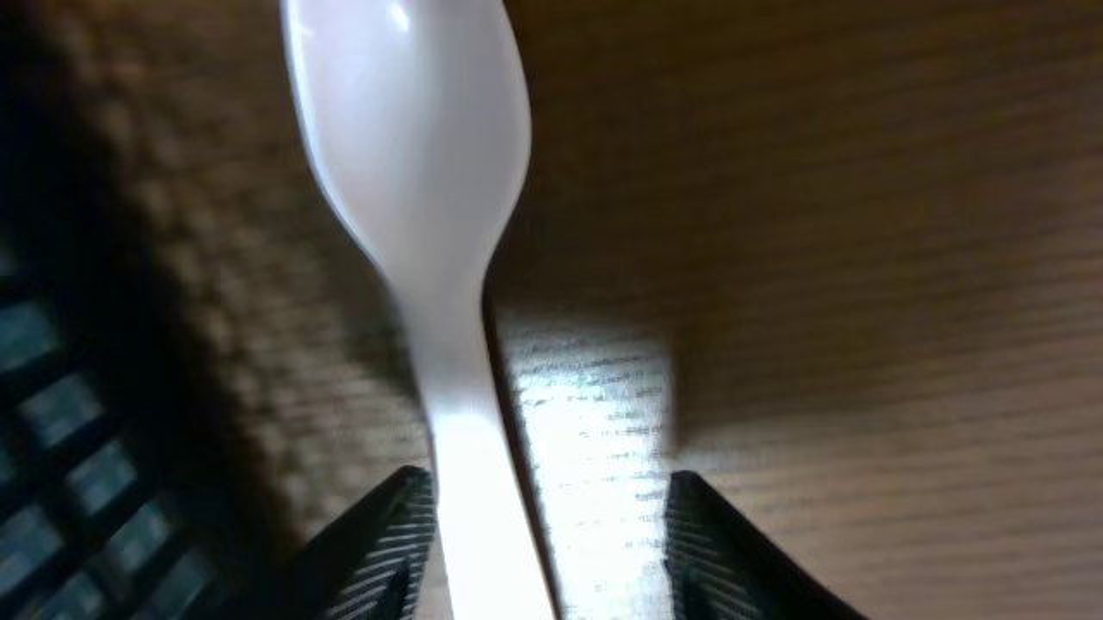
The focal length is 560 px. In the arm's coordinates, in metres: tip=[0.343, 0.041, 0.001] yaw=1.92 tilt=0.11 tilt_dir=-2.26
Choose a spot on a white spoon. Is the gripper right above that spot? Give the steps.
White spoon: pixel (407, 78)
Spot straight below the gripper: (549, 463)
Offset right in the image ~ -0.021 m
Offset up in the image ~ 0.070 m
Image right, in the arm's axes = (cos(yaw), sin(yaw)) = (cos(1.92), sin(1.92)) = (-0.342, 0.940)
Image up, in the arm's axes = (-sin(yaw), cos(yaw)) = (-0.940, -0.342)
Move = offset right * image right + offset up * image up = -0.021 * (-0.342, 0.940) + 0.070 * (-0.940, -0.342) = (-0.059, -0.044) m
Target = tip + move = (0.343, 0.041) + (-0.059, -0.044) = (0.284, -0.003) m
Distance to move = sqrt((-0.059)**2 + (-0.044)**2) = 0.074 m
Lined up (within 0.02 m)? 0.074 >= 0.02, so no
